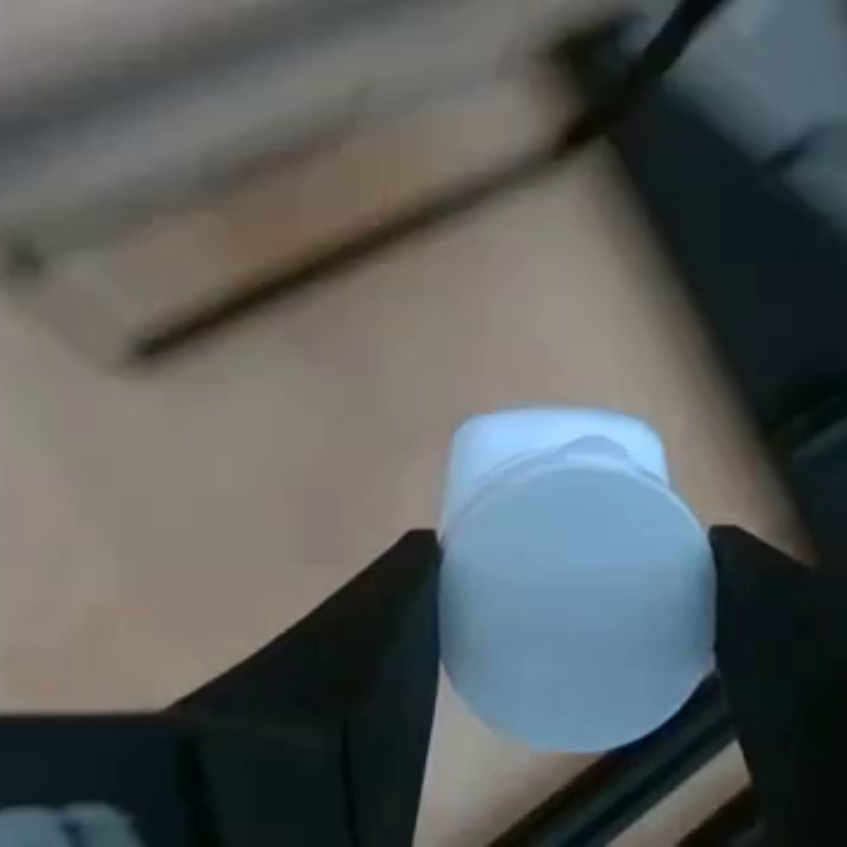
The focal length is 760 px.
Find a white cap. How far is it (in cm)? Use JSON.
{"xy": [577, 577], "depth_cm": 9.9}
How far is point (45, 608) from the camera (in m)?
0.27
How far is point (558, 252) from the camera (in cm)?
33.7
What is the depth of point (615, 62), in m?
0.35
